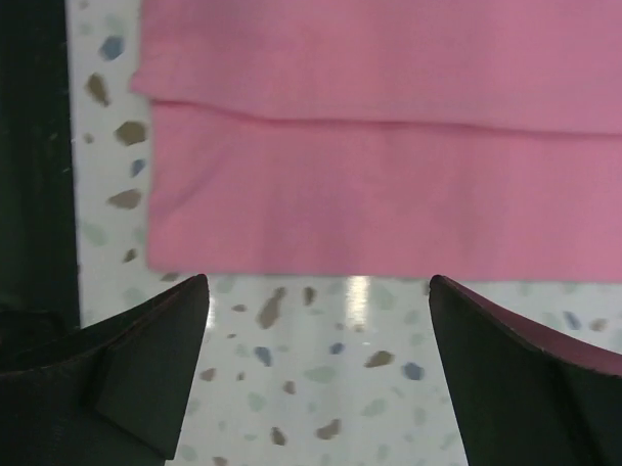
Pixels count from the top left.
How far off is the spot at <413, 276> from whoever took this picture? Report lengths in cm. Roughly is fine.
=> 27 cm
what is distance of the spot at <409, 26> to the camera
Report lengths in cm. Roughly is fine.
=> 24 cm
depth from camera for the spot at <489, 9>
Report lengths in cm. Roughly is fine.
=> 25 cm
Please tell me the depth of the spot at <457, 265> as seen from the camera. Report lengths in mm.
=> 267 mm
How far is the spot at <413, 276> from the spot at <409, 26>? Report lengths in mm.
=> 158 mm
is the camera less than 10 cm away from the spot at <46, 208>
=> Nope
